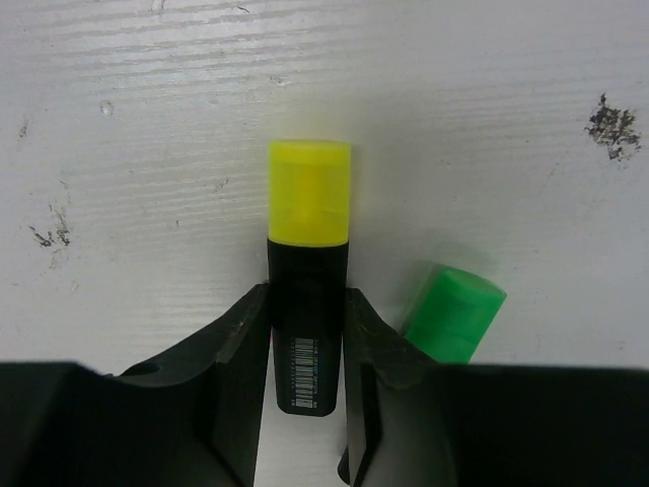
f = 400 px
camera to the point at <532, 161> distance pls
13.5 centimeters
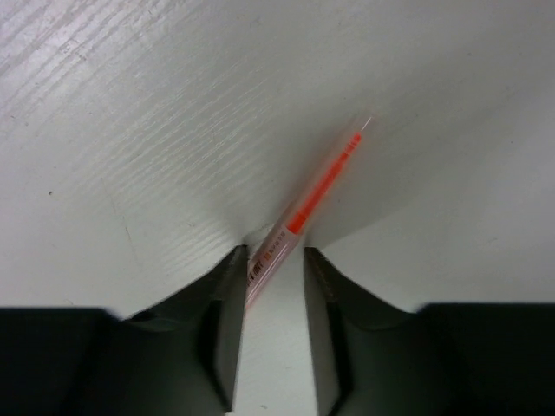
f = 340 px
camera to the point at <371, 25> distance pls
10.8 centimeters
